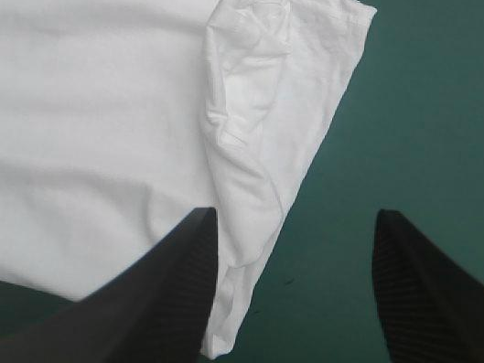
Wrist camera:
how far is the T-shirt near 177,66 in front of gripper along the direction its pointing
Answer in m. 0.227 meters
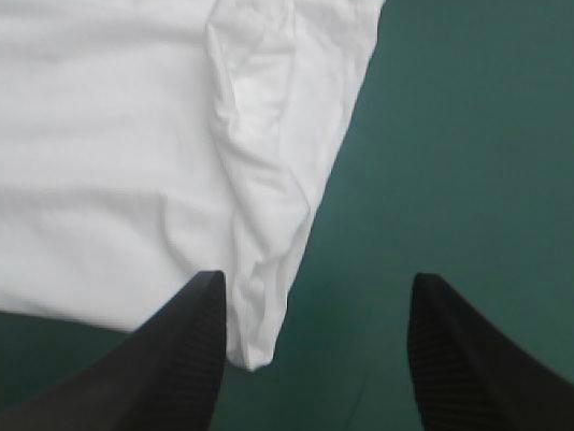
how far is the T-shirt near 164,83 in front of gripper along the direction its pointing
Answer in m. 0.266 meters
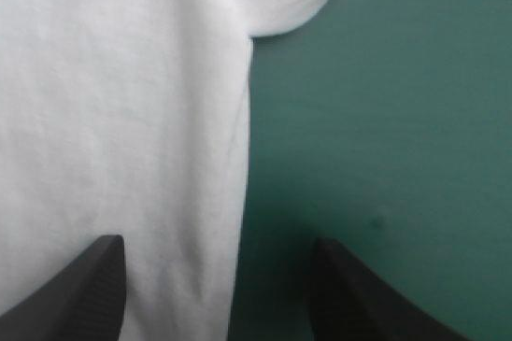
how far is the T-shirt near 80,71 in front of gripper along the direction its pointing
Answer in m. 0.009 meters
